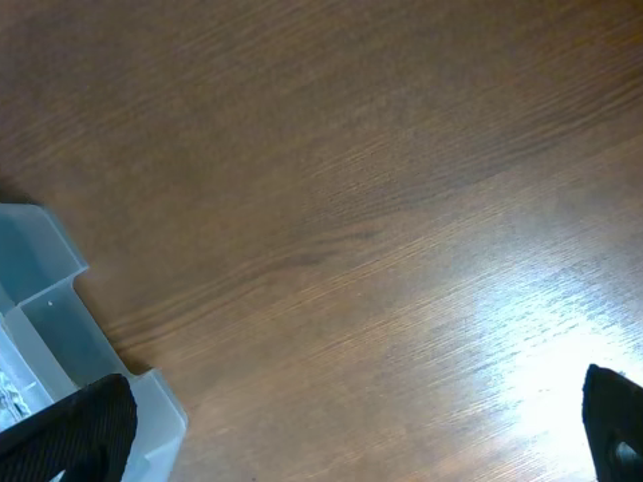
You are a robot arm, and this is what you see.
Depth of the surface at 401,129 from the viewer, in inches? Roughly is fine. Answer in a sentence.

From the viewpoint of this photo, the surface at 401,129 is 14 in away.

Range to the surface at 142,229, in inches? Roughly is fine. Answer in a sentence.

Relative to the camera, the surface at 142,229 sits at a depth of 15 in.

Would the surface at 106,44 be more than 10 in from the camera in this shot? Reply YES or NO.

YES

